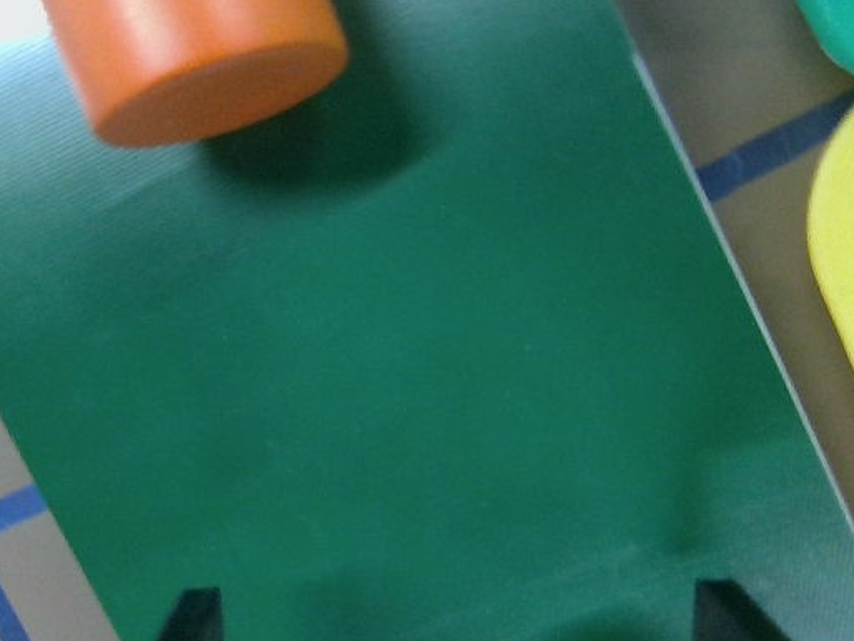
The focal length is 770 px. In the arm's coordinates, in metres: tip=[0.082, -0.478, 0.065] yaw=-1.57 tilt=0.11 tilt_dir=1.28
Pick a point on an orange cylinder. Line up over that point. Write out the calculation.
Orange cylinder: pixel (175, 22)
Spot straight below the gripper: (453, 601)
Error right in the image: about -0.035 m
Error up in the image: about 0.105 m
Image right, in the arm's axes = (cos(yaw), sin(yaw)) = (cos(-1.57), sin(-1.57)) = (0.001, -1.000)
Image up, in the arm's axes = (-sin(yaw), cos(yaw)) = (1.000, 0.001)
Move = error right * image right + error up * image up = -0.035 * (0.001, -1.000) + 0.105 * (1.000, 0.001) = (0.105, 0.035) m
Goal = tip + move = (0.082, -0.478) + (0.105, 0.035) = (0.187, -0.443) m
Length of the move = sqrt(0.105^2 + 0.035^2) = 0.111 m
Already lined up (within 0.02 m)? 0.111 >= 0.02, so no
